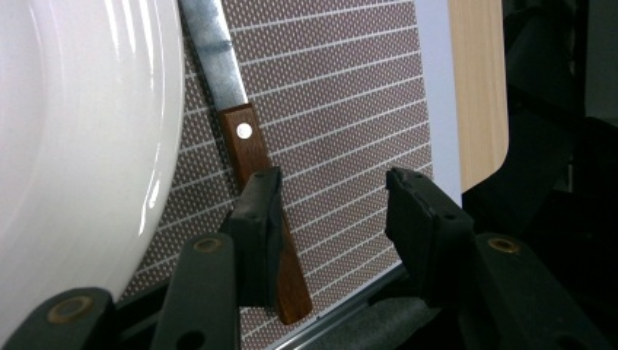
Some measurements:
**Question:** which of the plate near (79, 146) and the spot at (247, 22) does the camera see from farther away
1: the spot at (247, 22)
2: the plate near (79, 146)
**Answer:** 1

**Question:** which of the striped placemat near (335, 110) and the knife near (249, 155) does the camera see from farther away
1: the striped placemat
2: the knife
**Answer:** 1

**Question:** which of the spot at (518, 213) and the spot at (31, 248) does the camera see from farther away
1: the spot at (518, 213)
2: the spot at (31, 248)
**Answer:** 1

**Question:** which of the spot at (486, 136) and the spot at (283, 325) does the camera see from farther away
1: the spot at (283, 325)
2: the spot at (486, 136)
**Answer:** 2

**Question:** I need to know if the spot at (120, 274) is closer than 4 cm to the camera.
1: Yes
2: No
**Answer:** 2

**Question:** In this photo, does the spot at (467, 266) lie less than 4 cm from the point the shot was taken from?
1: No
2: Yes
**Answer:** 1

